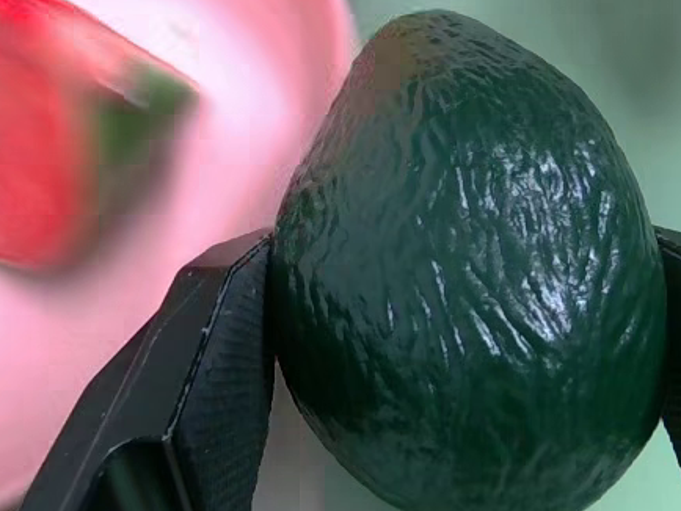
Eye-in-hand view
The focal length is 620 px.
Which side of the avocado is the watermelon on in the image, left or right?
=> left
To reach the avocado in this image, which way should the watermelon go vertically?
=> down
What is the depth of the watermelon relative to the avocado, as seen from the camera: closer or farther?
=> farther
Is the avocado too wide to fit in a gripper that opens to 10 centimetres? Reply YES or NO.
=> NO
